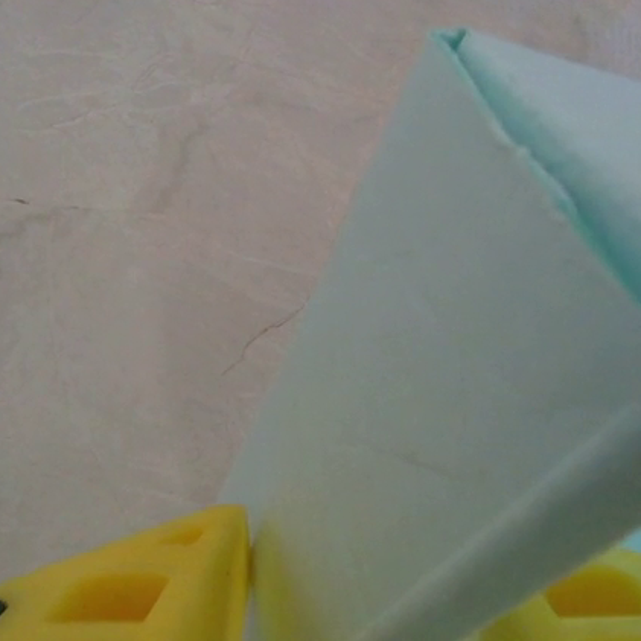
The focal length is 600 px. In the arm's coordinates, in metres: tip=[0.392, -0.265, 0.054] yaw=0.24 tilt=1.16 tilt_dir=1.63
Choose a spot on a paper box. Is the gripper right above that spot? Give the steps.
Paper box: pixel (504, 340)
Spot straight below the gripper: (348, 537)
Offset right in the image ≈ -0.008 m, ignoring height (the point only appears right of the landing spot because of the viewpoint)
Offset up in the image ≈ -0.001 m
Image right, in the arm's axes = (cos(yaw), sin(yaw)) = (cos(0.24), sin(0.24)) = (0.971, 0.238)
Image up, in the arm's axes = (-sin(yaw), cos(yaw)) = (-0.238, 0.971)
Move = offset right · image right + offset up · image up = -0.008 · (0.971, 0.238) + (-0.001) · (-0.238, 0.971) = (-0.008, -0.003) m
New position = tip + move = (0.392, -0.265) + (-0.008, -0.003) = (0.384, -0.268) m
Length of the move = √((-0.008)² + (-0.003)²) = 0.009 m
Lined up (within 0.02 m)? 0.009 < 0.02, so yes
